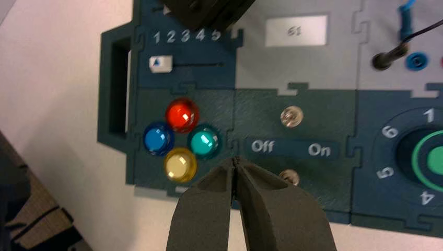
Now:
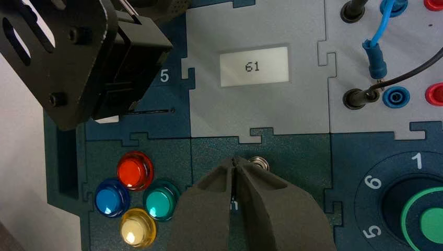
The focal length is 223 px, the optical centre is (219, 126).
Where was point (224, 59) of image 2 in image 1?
[270, 23]
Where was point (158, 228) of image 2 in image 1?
[198, 165]
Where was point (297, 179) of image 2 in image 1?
[325, 127]
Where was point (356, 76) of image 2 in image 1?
[385, 42]
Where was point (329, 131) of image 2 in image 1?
[357, 88]
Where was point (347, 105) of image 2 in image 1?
[374, 66]
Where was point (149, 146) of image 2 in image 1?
[196, 95]
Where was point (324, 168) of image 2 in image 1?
[349, 118]
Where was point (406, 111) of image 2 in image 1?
[424, 73]
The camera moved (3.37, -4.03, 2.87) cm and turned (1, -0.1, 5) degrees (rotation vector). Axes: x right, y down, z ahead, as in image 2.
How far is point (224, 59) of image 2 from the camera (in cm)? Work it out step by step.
Same point in image 1: (270, 23)
Lens distortion: small
With the camera's turn undone = (270, 23) rotated by (-1, 0.1, -5) degrees = (261, 24)
Shift in x = 261 - 224 = 37 px
Pixels from centre = 261 - 219 = 42 px
Depth = (focal length × move right - pixels from centre × move ahead) / shift = (223 × 3.37 - 42 × 2.87) / 37 = (751.51 - 120.54) / 37 = 630.97 / 37 = 17.1 cm
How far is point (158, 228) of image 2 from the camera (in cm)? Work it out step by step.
Same point in image 1: (198, 165)
Lens distortion: small
With the camera's turn undone = (198, 165) rotated by (-1, 0.1, -5) degrees = (202, 171)
Shift in y = 171 - 228 = -57 px
Pixels from centre = 171 - 126 = 45 px
Depth = (focal length × move down - pixels from centre × move ahead) / shift = (223 × (-4.03) - 45 × 2.87) / (-57) = (-898.69 - 129.15) / (-57) = -1027.84 / (-57) = 18.0 cm
